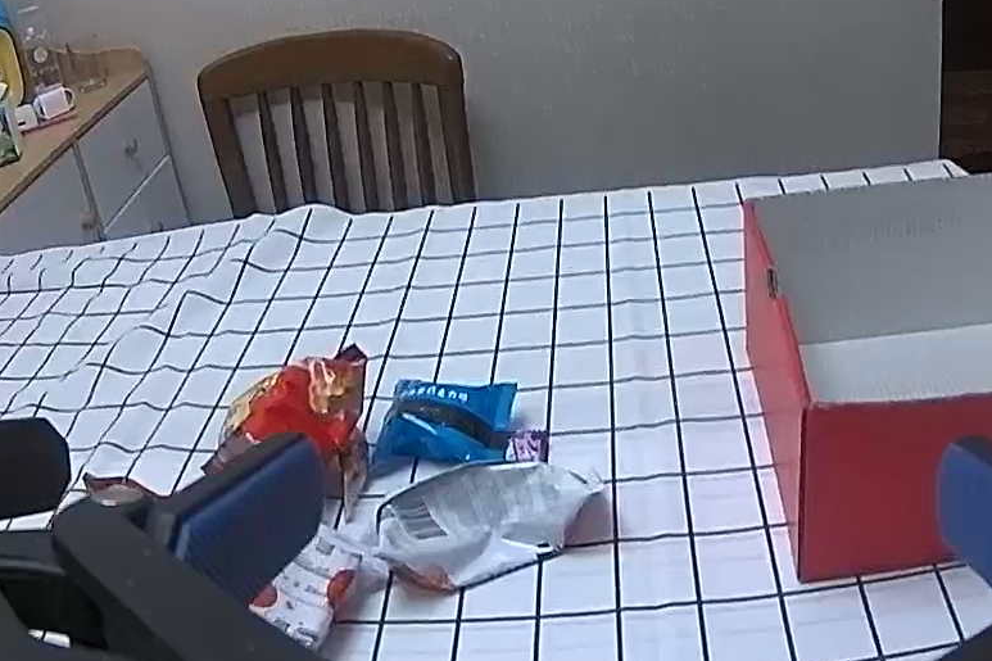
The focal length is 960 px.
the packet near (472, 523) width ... 55 mm
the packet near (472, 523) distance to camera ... 447 mm
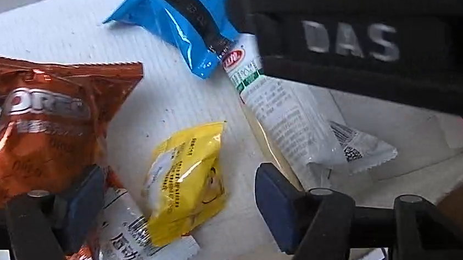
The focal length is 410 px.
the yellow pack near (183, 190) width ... 39 mm
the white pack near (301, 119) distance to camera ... 200 mm
